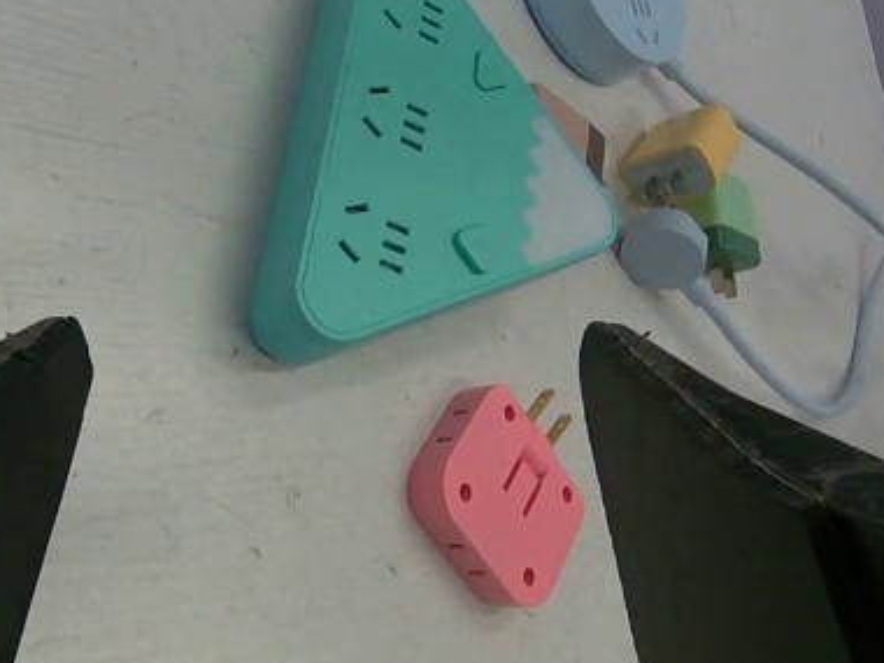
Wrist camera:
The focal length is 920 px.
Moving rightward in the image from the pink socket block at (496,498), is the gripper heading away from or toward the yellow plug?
toward
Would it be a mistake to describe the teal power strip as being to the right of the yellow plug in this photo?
yes
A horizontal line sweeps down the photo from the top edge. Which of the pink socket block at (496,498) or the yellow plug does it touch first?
the yellow plug
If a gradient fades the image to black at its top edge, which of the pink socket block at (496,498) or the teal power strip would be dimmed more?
the teal power strip
